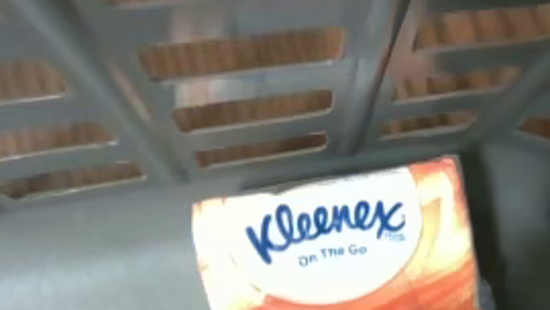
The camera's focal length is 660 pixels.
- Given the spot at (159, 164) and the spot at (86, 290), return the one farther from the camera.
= spot at (86, 290)
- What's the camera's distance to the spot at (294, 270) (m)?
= 0.129
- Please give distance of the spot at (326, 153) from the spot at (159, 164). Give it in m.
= 0.034
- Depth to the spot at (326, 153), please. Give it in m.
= 0.143
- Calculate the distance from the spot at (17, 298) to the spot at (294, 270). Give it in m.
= 0.066
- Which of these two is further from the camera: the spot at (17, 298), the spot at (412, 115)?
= spot at (17, 298)
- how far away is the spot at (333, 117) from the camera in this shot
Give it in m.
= 0.121
